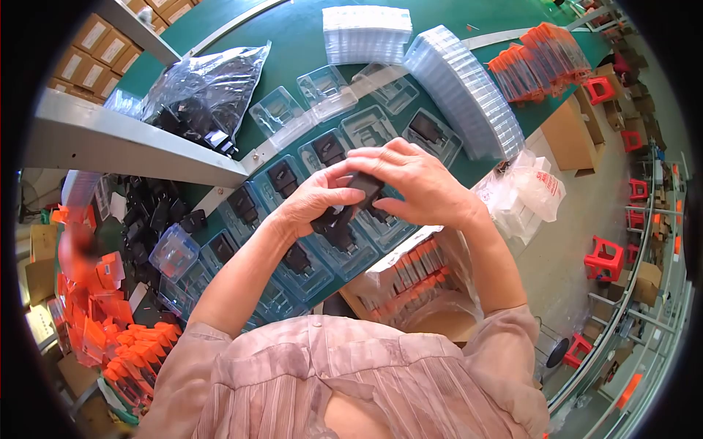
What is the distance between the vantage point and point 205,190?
1.454 ft

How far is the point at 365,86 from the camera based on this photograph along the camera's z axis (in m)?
0.397

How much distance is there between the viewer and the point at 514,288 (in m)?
0.245

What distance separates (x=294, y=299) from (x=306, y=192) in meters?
0.262

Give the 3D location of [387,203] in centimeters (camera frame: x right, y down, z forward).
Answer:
(3.4, -3.2, 27.3)

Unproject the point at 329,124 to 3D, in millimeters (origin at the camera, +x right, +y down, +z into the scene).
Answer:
(-60, -211, 411)

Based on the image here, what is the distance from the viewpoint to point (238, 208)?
0.390 meters

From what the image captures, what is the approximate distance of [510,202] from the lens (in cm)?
114.8

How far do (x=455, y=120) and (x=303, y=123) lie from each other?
32.5 centimetres

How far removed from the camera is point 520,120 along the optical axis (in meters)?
0.552

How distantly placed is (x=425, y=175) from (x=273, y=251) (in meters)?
0.213

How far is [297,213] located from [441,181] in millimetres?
176

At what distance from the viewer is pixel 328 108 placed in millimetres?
407

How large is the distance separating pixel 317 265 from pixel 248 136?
0.304 metres

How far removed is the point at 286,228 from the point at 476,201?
0.237m

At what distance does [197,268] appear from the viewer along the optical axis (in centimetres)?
40.6

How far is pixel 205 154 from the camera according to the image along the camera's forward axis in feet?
0.820

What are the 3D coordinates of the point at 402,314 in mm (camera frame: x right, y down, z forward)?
(181, 359, 897)
